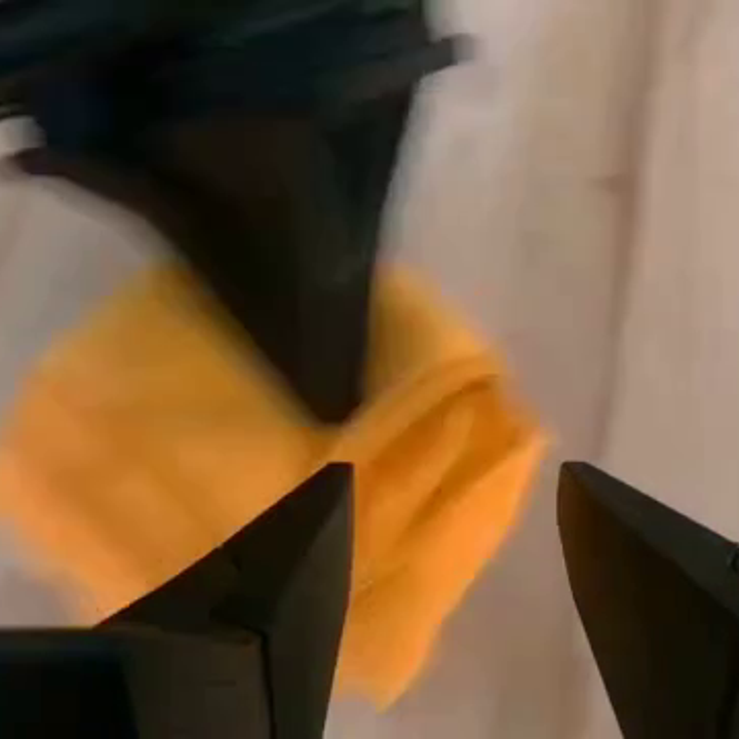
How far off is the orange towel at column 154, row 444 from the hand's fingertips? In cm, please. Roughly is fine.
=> 7 cm
